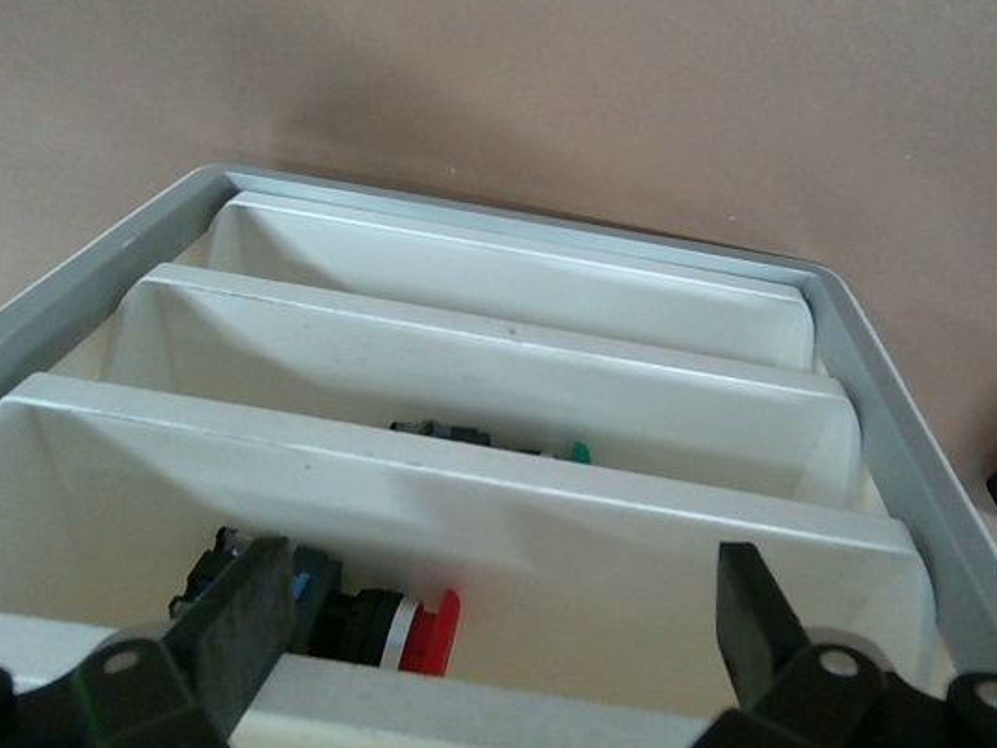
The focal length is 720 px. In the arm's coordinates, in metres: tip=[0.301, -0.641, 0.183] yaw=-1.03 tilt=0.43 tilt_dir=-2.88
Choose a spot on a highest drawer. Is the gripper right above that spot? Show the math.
Highest drawer: at (545, 721)
Spot straight below the gripper: (505, 582)
Gap right in the picture ≈ 0.013 m
Gap up in the picture ≈ -0.004 m
Picture right, in the arm's axes = (cos(yaw), sin(yaw)) = (cos(-1.03), sin(-1.03)) = (0.515, -0.857)
Picture up, in the arm's axes = (-sin(yaw), cos(yaw)) = (0.857, 0.515)
Move = gap right · picture right + gap up · picture up = 0.013 · (0.515, -0.857) + (-0.004) · (0.857, 0.515) = (0.003, -0.013) m
New position = tip + move = (0.301, -0.641) + (0.003, -0.013) = (0.304, -0.654) m
Length of the move = √(0.003² + (-0.013)²) = 0.013 m
Lined up (within 0.02 m)? 0.013 < 0.02, so yes
